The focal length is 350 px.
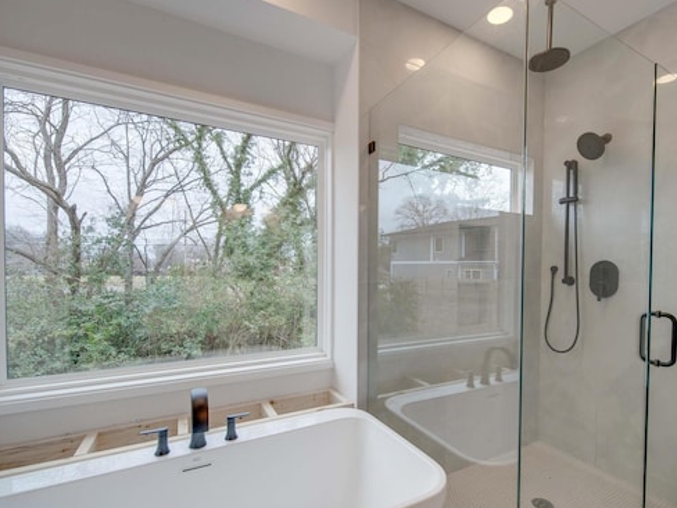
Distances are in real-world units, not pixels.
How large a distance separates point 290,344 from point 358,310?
54cm

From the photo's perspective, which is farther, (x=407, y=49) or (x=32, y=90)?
(x=407, y=49)

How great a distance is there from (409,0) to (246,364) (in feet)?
7.56

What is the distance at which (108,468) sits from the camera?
139 cm

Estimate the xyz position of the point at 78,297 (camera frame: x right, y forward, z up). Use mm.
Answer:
(-1238, 1805, -224)

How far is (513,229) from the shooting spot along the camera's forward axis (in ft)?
5.89

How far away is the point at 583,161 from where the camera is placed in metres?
2.07

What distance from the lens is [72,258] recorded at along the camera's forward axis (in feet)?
5.94

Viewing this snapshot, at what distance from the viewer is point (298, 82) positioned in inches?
86.9

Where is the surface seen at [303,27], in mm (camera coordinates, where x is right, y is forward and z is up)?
(-166, 1947, 1181)

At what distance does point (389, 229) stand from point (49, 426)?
1868 millimetres

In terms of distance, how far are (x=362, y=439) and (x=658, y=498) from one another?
1658mm

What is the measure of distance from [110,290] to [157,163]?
27.7 inches

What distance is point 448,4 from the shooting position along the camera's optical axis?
2.08 m

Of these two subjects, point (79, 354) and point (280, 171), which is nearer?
point (79, 354)

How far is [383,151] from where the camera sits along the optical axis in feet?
6.62

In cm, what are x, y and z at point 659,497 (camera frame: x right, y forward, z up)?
(176, 162, -133)

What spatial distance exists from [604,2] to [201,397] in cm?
299

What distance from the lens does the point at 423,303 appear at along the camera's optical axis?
1.97m

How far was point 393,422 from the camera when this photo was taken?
6.28ft
